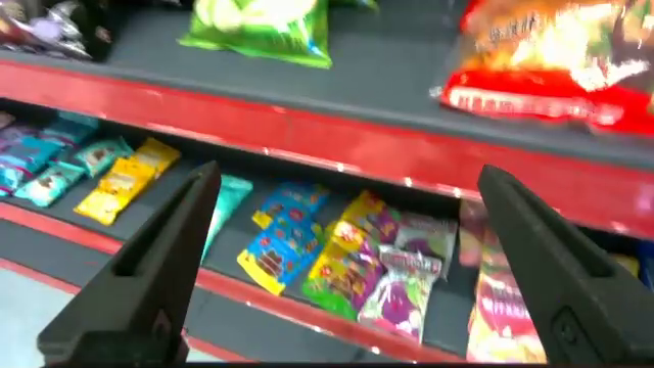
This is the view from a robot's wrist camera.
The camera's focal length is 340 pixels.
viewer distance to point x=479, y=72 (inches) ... 10
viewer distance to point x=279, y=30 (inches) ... 12
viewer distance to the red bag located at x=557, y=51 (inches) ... 9
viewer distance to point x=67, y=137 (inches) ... 32
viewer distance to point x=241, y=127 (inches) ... 11
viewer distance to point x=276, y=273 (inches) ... 23
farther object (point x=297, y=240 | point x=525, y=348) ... point x=297, y=240
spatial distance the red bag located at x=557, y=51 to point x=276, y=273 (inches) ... 20
